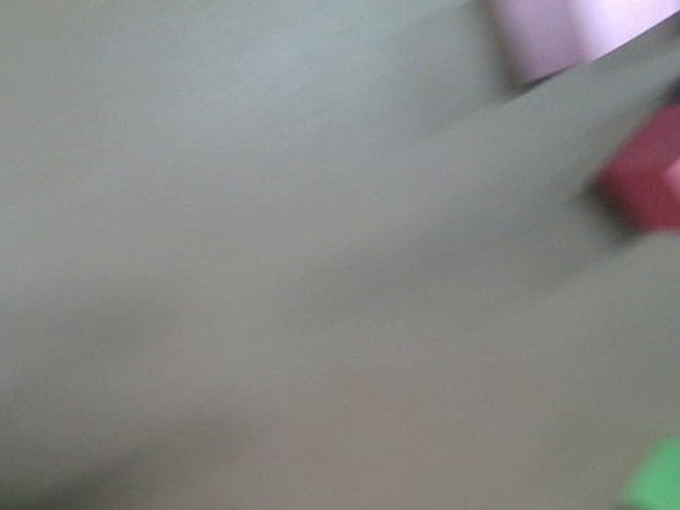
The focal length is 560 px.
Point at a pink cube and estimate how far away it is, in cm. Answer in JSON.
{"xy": [663, 173], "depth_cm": 33.9}
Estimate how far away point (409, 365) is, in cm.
37.7
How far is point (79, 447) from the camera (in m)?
0.34
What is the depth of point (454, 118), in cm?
34.6
